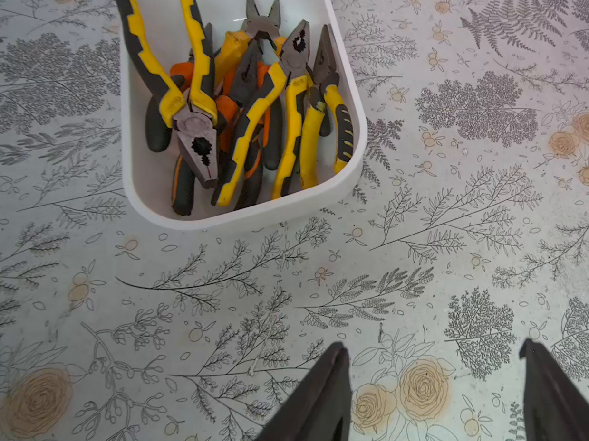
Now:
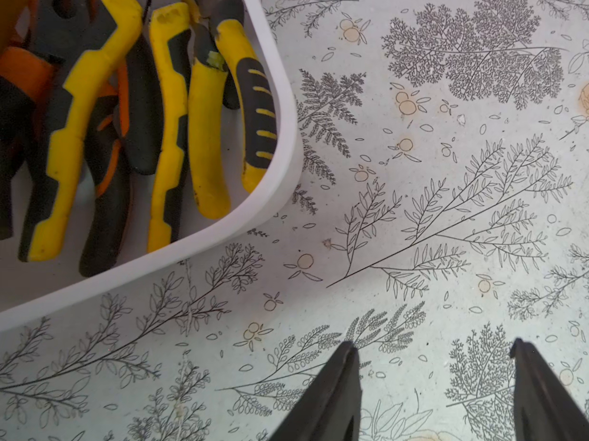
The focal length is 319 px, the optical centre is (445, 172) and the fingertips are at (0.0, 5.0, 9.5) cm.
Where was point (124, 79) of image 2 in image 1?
[268, 116]
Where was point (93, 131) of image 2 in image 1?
[250, 142]
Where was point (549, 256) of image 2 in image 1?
[524, 246]
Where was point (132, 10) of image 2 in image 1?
[282, 78]
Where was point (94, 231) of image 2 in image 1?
[242, 197]
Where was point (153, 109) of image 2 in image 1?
[280, 133]
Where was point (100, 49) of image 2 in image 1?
[264, 98]
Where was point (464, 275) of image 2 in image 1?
[462, 252]
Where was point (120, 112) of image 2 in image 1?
[263, 133]
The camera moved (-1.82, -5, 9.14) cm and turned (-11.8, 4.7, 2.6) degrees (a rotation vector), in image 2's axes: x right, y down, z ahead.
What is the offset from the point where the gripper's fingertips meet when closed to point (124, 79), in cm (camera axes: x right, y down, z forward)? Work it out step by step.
Same point in image 1: (268, 116)
Lens distortion: small
With the camera's turn undone = (268, 116) rotated by (11.8, -4.7, -2.6) degrees = (216, 50)
Parallax in x = 216 - 124 = 92 px
Pixels from centre = 216 - 445 = -229 px
Depth = (focal length * move right - pixels from centre * move ahead) / parallax = (319 * (-1.82) - (-229) * 9.14) / 92 = (-580.58 - (-2093.06)) / 92 = 1512.48 / 92 = 16.4 cm
Right of the camera: about -16.5 cm
Down from the camera: about -4.5 cm
From the fingertips = (right, down, depth) - fingertips = (-16.5, -4.5, 16.4) - (0.0, 5.0, 9.5) = (-16.5, -9.5, 6.9) cm
Would closing now pinch that exact spot? no
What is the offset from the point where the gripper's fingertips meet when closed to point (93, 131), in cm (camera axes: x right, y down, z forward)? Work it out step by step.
Same point in image 1: (250, 142)
Lens distortion: small
With the camera's turn undone = (250, 142) rotated by (11.8, -4.7, -2.6) degrees = (200, 80)
Parallax in x = 200 - 93 = 107 px
Pixels from centre = 200 - 445 = -245 px
Depth = (focal length * move right - pixels from centre * move ahead) / parallax = (319 * (-1.82) - (-245) * 9.14) / 107 = (-580.58 - (-2239.3)) / 107 = 1658.72 / 107 = 15.5 cm
Right of the camera = (x - centre x) * depth / focal length = (93 - 445) * 15.5 / 319 = -17.1 cm
Down from the camera = (y - centre y) * depth / focal length = (131 - 172) * 15.5 / 319 = -2.0 cm
From the fingertips = (right, down, depth) - fingertips = (-17.1, -2.0, 15.5) - (0.0, 5.0, 9.5) = (-17.1, -7.0, 6.0) cm
Would closing now pinch that exact spot? no
